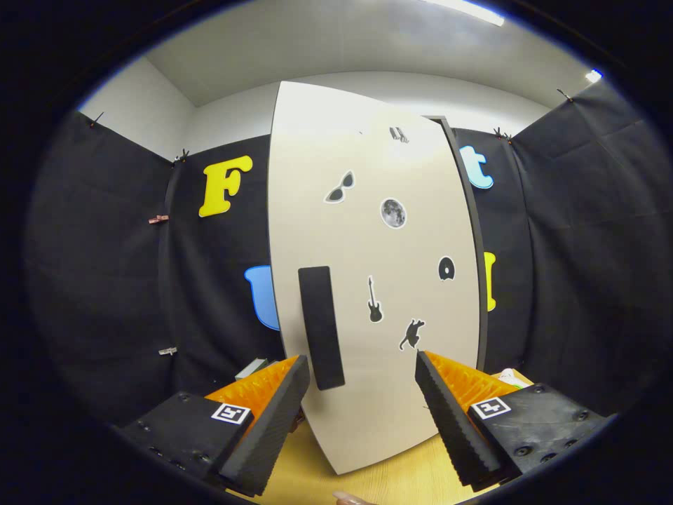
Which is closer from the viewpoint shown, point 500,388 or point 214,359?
point 500,388

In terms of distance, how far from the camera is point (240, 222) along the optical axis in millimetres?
810

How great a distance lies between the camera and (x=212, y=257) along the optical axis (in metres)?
0.808

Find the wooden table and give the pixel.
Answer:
(397,484)

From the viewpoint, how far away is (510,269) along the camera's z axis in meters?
0.797

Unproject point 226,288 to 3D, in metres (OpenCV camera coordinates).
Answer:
(-0.422, 0.151, 0.792)

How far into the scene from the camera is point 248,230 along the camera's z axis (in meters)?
0.805

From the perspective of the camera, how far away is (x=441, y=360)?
11.4cm

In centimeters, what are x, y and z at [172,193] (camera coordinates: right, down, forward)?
(-79.0, -32.7, 85.3)

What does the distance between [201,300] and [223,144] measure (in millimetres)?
806

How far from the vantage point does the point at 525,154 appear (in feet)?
2.506

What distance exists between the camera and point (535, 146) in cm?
65.8

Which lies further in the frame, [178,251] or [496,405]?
[178,251]

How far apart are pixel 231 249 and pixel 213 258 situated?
0.309 feet

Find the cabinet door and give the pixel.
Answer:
(376,280)

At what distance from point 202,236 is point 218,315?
362 millimetres

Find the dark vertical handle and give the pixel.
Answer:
[321,327]

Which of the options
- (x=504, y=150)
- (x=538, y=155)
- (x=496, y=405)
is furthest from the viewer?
(x=504, y=150)

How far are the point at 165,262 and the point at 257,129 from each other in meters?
0.800

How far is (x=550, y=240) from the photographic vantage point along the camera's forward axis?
689mm
